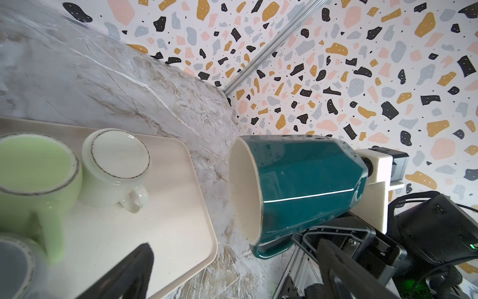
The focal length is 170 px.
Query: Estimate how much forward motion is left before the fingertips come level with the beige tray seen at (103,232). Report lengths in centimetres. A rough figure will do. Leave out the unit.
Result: 10
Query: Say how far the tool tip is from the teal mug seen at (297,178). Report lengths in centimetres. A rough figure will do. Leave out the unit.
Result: 6
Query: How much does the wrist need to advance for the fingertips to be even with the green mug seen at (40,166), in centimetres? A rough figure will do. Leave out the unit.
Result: 6
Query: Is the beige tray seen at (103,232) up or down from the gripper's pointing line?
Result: down
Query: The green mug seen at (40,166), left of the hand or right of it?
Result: left
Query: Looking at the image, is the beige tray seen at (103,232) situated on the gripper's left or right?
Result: left
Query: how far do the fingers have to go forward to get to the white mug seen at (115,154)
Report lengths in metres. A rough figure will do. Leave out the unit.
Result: 0.13
